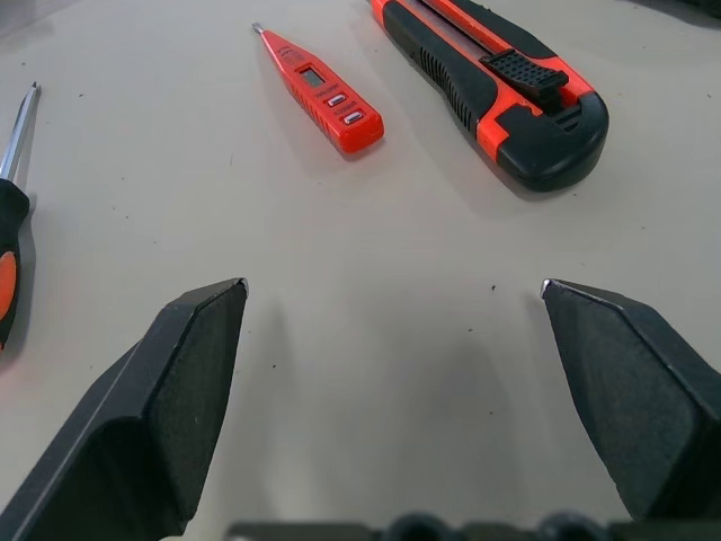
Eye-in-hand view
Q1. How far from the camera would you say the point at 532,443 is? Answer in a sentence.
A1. From the lens, the point at 532,443 is about 96 millimeters away.

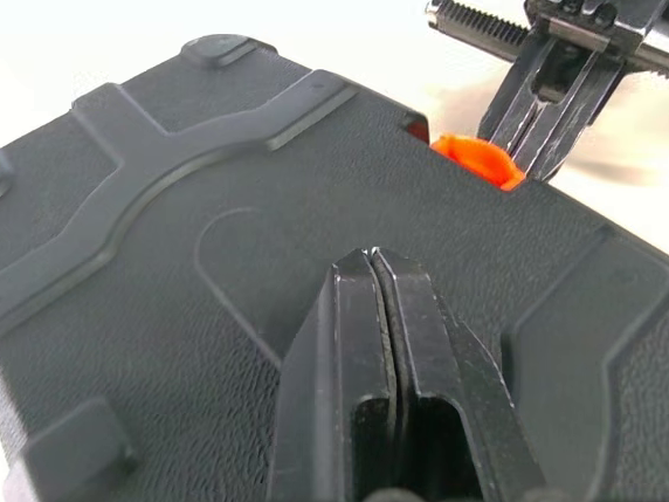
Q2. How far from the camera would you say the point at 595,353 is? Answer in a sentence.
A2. From the lens, the point at 595,353 is about 95 millimeters away.

